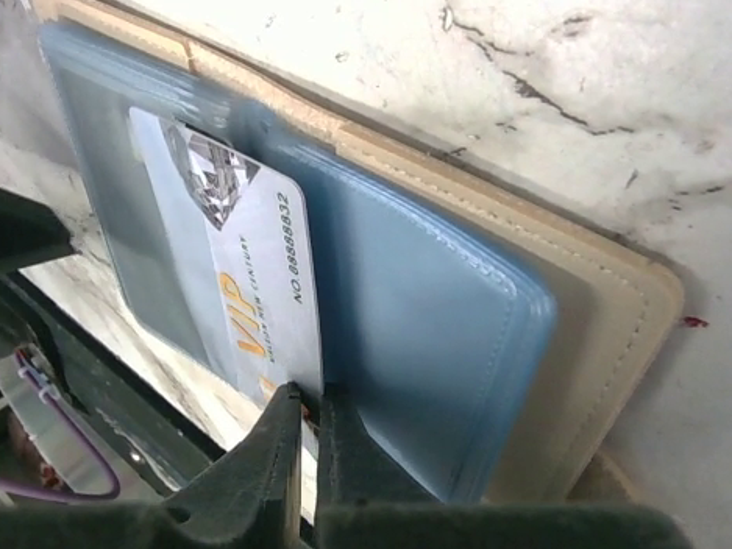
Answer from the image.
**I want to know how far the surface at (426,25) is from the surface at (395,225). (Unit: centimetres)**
Around 2.9 cm.

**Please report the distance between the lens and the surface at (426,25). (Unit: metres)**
Maybe 0.089 m.

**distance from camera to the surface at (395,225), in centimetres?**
It's about 9.9 cm away.

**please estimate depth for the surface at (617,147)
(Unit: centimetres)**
Roughly 7.9 cm.

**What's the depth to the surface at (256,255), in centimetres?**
It's 12.5 cm away.

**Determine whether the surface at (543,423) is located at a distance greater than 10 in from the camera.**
no

